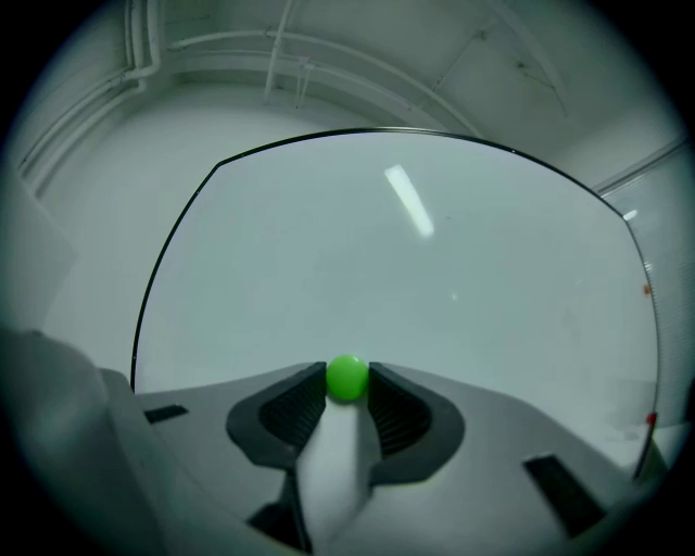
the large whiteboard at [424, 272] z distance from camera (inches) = 4.9
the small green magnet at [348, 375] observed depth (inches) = 4.1
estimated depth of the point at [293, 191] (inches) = 7.2
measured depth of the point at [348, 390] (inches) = 4.0
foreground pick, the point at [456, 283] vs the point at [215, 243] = point at [456, 283]
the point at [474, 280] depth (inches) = 4.5
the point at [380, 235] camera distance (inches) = 5.6
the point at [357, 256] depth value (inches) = 5.4
